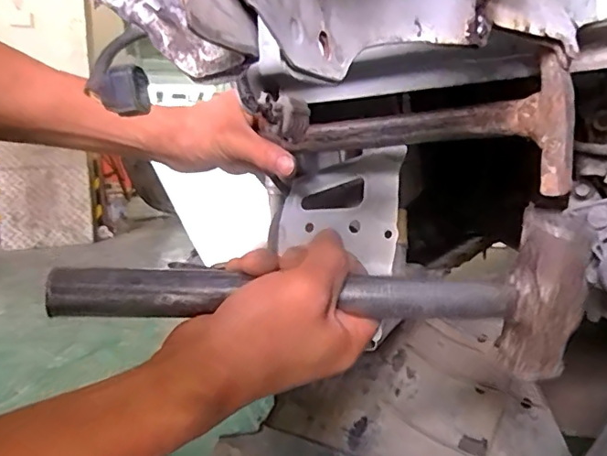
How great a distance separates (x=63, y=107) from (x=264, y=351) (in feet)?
0.949

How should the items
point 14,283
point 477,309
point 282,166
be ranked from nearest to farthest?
point 477,309 < point 282,166 < point 14,283

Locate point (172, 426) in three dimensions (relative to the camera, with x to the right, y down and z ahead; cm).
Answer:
(-5.7, 8.6, 23.6)

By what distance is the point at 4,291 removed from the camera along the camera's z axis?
2.158 m

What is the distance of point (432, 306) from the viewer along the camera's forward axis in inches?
12.58

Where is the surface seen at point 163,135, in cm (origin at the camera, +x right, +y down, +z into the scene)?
(-11.8, -7.8, 45.8)

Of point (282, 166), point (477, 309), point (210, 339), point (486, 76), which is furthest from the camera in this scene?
point (282, 166)

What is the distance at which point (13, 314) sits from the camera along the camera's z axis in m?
1.931

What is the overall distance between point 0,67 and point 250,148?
195 mm

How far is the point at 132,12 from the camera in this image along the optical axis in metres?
0.162

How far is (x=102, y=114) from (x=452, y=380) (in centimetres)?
45.1

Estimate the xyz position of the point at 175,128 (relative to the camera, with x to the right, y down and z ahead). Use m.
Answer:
(-0.108, -0.084, 0.458)

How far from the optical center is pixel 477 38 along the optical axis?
0.253 m

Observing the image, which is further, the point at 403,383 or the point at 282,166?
the point at 403,383

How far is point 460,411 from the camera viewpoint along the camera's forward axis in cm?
57.5

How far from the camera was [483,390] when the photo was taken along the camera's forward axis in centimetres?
57.6

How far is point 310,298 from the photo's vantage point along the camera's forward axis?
0.271 metres

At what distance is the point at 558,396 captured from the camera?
2.034 ft

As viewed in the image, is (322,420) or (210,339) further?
(322,420)

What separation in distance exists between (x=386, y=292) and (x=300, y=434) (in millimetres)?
298

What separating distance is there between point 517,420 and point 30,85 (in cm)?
54.7

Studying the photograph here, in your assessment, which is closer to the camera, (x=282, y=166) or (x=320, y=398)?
(x=282, y=166)
